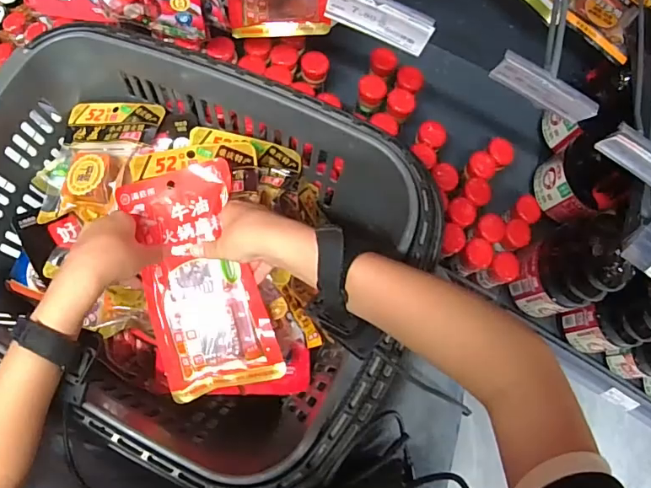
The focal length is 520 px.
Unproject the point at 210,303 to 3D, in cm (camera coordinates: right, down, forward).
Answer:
(-12.0, 6.3, 53.0)

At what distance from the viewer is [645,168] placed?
36.9 centimetres

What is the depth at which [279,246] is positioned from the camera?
429mm

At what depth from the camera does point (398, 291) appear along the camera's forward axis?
1.250 ft

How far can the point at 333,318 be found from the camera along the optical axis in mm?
429

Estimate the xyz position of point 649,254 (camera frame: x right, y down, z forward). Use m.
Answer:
(0.351, 0.005, 0.474)

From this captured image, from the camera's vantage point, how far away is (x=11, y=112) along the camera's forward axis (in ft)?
1.700

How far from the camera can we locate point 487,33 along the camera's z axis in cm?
81.7

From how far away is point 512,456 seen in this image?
30.0 centimetres

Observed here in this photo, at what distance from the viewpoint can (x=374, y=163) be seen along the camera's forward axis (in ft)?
1.714

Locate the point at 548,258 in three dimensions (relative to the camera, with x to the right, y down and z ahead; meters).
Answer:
(0.306, 0.015, 0.658)

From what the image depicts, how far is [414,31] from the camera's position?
370 millimetres

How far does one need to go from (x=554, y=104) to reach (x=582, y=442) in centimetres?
23.8
